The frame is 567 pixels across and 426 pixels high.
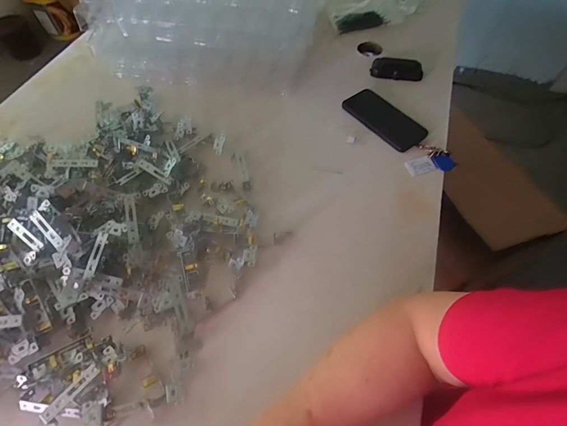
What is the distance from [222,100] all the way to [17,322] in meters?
0.494

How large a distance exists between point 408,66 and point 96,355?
2.500 feet

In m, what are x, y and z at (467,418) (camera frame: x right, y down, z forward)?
(0.144, 0.161, 0.251)

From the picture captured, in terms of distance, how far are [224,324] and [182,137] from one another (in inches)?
14.09

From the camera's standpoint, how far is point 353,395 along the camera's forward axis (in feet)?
1.100

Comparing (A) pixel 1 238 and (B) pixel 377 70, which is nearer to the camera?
(A) pixel 1 238

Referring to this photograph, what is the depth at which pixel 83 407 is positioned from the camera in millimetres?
356

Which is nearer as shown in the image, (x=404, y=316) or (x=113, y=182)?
(x=404, y=316)

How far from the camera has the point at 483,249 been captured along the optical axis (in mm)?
835

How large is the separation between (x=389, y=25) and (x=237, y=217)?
27.87 inches

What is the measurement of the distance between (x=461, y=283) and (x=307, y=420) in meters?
0.761

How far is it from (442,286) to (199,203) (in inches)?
30.23

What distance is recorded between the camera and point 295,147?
579 mm

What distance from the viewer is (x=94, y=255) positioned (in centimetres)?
42.7

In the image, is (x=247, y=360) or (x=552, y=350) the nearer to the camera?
(x=552, y=350)

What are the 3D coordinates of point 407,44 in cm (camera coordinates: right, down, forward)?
(34.1, -46.7, 88.6)

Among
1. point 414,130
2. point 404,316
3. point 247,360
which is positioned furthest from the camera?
point 414,130

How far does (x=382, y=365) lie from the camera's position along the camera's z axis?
1.112 ft

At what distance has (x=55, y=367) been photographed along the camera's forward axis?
384 mm

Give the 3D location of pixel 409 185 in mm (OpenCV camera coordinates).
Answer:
(215, -46, 546)

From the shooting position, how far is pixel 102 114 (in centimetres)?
62.9

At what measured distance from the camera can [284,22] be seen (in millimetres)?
563

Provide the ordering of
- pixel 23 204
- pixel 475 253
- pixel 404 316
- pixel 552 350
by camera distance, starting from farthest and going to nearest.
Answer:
pixel 475 253 > pixel 23 204 > pixel 404 316 > pixel 552 350
